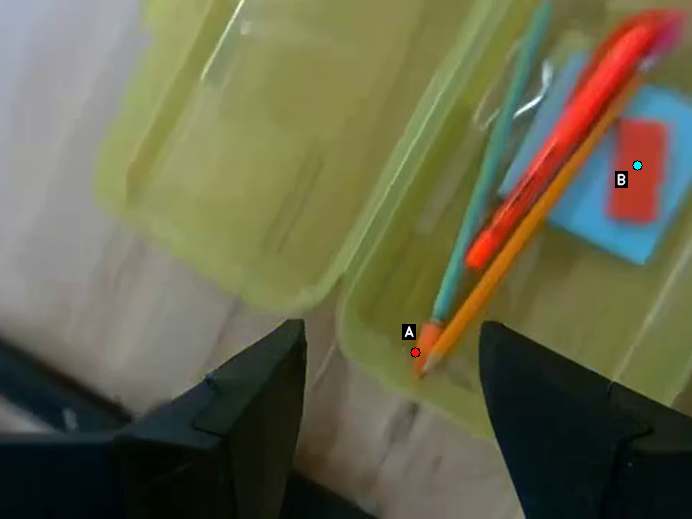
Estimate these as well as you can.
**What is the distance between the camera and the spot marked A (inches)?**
around 9.5 inches

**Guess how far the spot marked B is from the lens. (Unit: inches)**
around 8.6 inches

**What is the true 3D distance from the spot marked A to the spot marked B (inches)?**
around 5.6 inches

